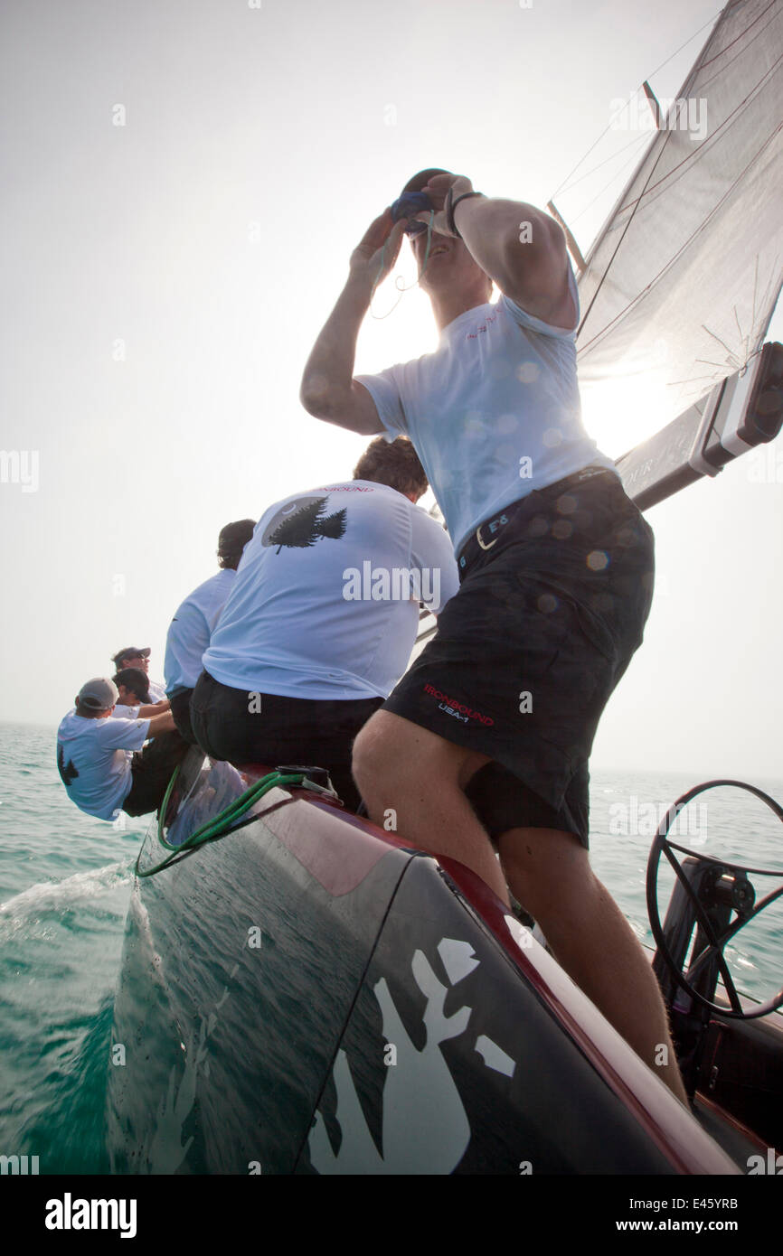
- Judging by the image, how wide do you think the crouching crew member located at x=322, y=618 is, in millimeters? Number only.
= 432
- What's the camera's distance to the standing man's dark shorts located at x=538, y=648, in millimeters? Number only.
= 1035
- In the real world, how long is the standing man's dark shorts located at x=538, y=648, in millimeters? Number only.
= 568
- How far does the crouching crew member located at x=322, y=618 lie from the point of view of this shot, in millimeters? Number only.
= 1584
